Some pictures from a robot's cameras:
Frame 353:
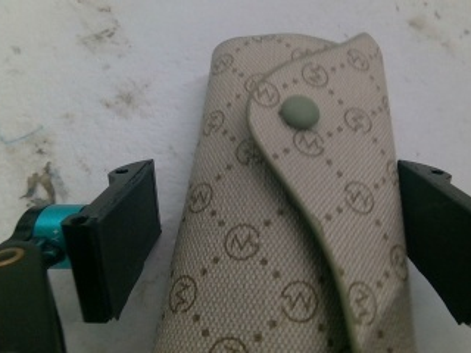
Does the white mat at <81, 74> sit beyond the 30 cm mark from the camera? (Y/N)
N
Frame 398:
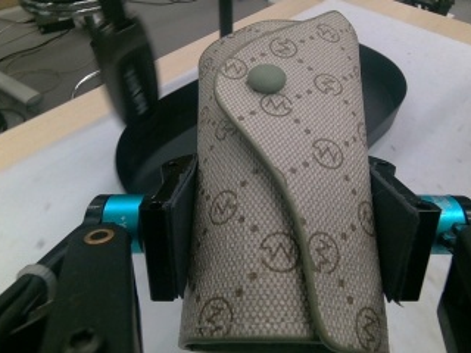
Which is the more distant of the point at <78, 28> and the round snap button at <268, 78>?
The point at <78, 28>
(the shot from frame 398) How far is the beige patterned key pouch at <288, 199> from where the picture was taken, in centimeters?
About 7.9 cm
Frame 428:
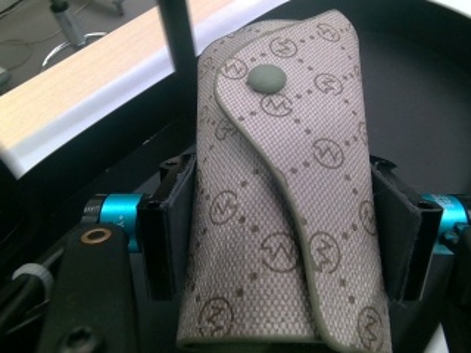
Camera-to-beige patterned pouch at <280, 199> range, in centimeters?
About 8.1 cm
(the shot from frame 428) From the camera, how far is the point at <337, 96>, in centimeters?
About 9.5 cm
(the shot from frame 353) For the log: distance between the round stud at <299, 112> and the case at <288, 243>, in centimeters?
About 3.5 cm
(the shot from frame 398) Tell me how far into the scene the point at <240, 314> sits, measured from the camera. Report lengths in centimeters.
About 7.3 cm
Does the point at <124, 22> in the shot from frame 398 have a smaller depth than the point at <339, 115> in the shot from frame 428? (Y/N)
N
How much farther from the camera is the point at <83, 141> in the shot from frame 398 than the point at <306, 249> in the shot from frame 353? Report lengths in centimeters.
22.3 cm
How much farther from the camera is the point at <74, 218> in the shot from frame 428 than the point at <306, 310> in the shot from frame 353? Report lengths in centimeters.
8.4 cm
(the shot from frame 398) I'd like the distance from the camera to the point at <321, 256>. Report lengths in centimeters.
About 7.5 cm
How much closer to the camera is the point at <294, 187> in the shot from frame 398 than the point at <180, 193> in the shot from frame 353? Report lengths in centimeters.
3.1 cm
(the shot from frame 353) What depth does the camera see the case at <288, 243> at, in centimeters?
About 7.2 cm
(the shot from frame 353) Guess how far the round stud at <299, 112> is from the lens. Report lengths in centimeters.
About 8.6 cm
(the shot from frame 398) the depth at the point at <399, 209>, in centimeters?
About 7.6 cm
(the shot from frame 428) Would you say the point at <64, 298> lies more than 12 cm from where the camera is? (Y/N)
N
